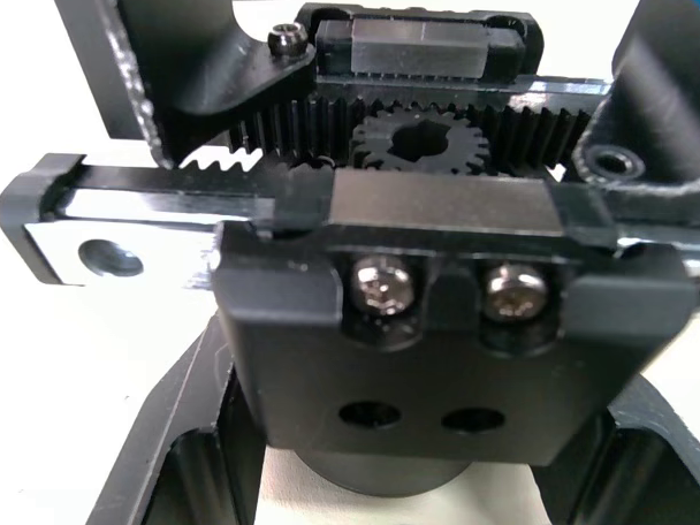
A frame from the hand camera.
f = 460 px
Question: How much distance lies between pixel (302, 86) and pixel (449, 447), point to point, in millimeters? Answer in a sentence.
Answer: The vector from pixel (302, 86) to pixel (449, 447) has a length of 57 mm.

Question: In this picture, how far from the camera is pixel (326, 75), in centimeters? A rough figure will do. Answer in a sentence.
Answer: Relative to the camera, pixel (326, 75) sits at a depth of 8 cm.

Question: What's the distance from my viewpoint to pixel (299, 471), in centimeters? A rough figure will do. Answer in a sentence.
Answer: Seen from the camera, pixel (299, 471) lies at a depth of 9 cm.

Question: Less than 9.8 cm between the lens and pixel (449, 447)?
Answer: yes

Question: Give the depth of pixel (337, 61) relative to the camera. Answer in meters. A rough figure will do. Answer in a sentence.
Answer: Looking through the camera, pixel (337, 61) is about 0.07 m away.

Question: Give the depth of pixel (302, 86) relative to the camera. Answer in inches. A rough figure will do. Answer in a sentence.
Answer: From the viewpoint of this photo, pixel (302, 86) is 3 in away.

